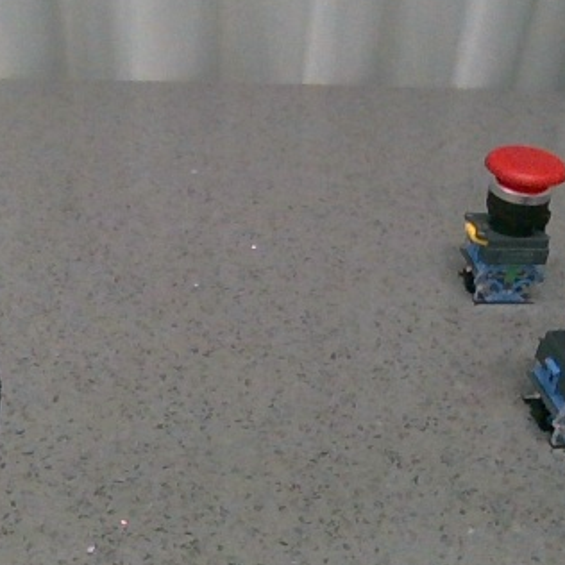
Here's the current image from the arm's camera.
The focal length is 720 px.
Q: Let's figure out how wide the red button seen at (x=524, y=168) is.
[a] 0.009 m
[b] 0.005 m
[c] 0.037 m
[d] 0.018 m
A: c
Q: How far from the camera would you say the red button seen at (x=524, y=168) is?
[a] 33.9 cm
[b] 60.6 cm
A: a
